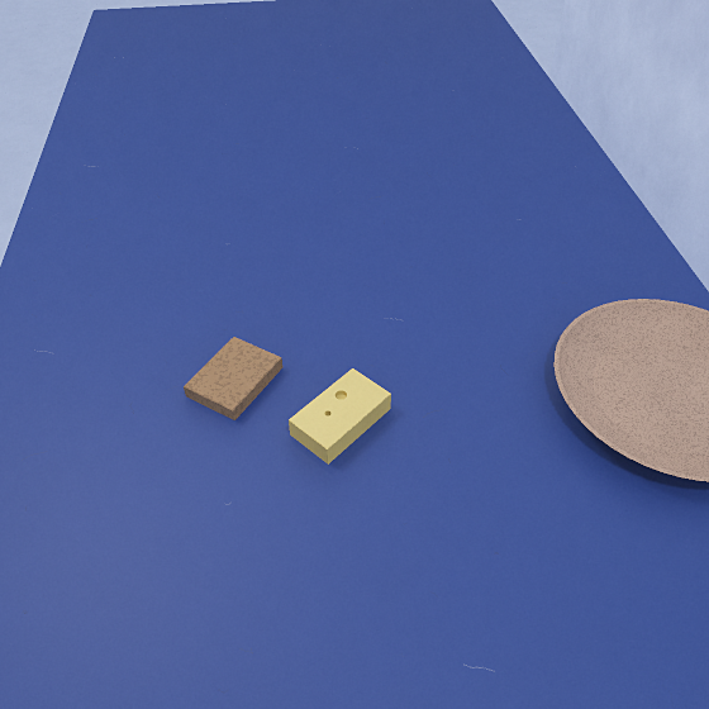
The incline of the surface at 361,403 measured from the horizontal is 0 degrees.
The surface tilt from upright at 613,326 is 64 degrees.
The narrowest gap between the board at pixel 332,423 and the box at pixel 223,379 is 0.044m.
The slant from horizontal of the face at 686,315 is 33 degrees.
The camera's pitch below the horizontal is 46 degrees.
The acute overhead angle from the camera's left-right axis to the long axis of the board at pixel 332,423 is 48 degrees.
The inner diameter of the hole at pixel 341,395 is 0.009m.
